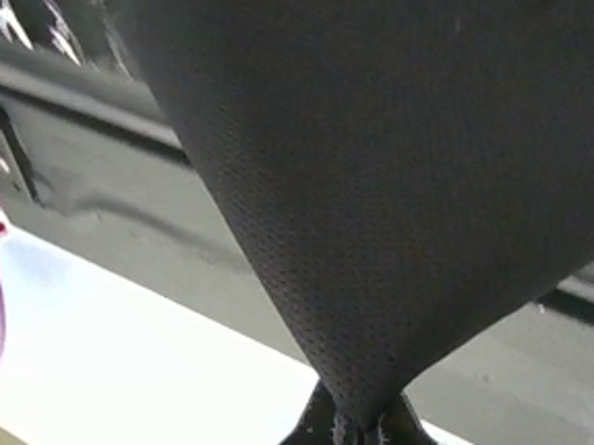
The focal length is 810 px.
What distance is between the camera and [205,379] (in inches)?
22.08

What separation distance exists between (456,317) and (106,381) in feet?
1.989

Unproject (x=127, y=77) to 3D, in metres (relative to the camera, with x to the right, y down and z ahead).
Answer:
(-0.080, -0.068, 0.397)

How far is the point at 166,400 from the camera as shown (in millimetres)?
635

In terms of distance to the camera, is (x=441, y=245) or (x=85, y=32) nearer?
(x=441, y=245)

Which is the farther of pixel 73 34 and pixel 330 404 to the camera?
pixel 73 34

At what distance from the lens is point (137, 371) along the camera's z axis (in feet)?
2.070

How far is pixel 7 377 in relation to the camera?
0.856 m

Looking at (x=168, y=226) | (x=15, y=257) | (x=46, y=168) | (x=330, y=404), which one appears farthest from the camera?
(x=15, y=257)

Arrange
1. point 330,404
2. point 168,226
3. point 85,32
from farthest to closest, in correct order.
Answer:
point 168,226 → point 85,32 → point 330,404

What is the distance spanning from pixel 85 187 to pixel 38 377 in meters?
0.373

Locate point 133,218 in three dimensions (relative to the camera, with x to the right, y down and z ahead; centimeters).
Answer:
(-9.2, -0.2, 47.2)

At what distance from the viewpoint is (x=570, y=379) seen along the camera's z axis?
1.103 ft

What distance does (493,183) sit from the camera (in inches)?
5.18

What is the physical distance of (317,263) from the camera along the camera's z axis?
0.404 feet

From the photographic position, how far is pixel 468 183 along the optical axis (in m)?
0.131

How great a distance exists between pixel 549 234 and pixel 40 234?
0.480 meters

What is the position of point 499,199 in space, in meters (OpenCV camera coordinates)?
(0.033, -0.004, 0.130)

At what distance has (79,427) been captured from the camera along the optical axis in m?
0.824

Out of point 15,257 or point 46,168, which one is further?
point 15,257

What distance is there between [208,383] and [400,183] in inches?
18.05

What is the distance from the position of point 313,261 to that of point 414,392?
1.001 feet

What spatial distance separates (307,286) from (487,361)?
260 mm
